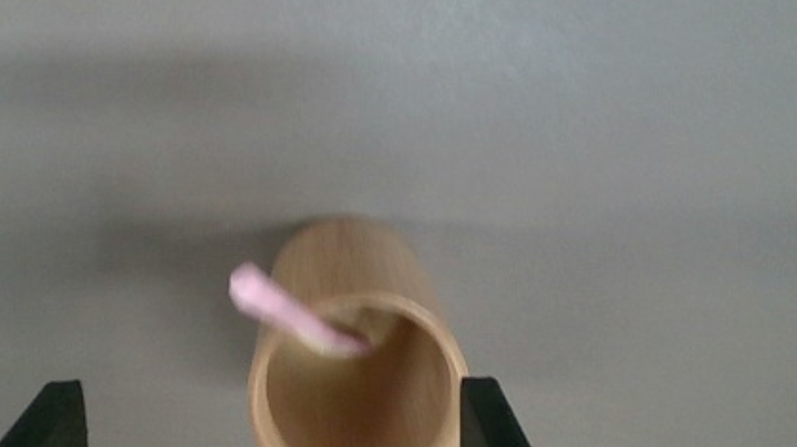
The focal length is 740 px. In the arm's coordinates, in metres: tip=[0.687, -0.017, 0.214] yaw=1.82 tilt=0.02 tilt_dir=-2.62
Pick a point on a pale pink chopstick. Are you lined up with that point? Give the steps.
Pale pink chopstick: at (260, 296)
Going straight down, the gripper lands at: (298, 210)
Error right in the image ~ -0.011 m
Error up in the image ~ -0.007 m
Image right, in the arm's axes = (cos(yaw), sin(yaw)) = (cos(1.82), sin(1.82)) = (-0.247, 0.969)
Image up, in the arm's axes = (-sin(yaw), cos(yaw)) = (-0.969, -0.247)
Move = error right * image right + error up * image up = -0.011 * (-0.247, 0.969) + (-0.007) * (-0.969, -0.247) = (0.009, -0.009) m
Goal = tip + move = (0.687, -0.017) + (0.009, -0.009) = (0.696, -0.026) m
Length of the move = sqrt(0.009**2 + (-0.009)**2) = 0.013 m
Lined up (within 0.02 m)? 0.013 < 0.02, so yes
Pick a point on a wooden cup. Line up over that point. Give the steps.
Wooden cup: at (360, 432)
Going straight down, the gripper lands at: (298, 210)
Error right in the image ~ 0.027 m
Error up in the image ~ -0.080 m
Image right, in the arm's axes = (cos(yaw), sin(yaw)) = (cos(1.82), sin(1.82)) = (-0.247, 0.969)
Image up, in the arm's axes = (-sin(yaw), cos(yaw)) = (-0.969, -0.247)
Move = error right * image right + error up * image up = 0.027 * (-0.247, 0.969) + (-0.080) * (-0.969, -0.247) = (0.071, 0.046) m
Goal = tip + move = (0.687, -0.017) + (0.071, 0.046) = (0.758, 0.029) m
Length of the move = sqrt(0.071**2 + 0.046**2) = 0.085 m
Lined up to begin with (within 0.02 m)? 0.085 >= 0.02, so no
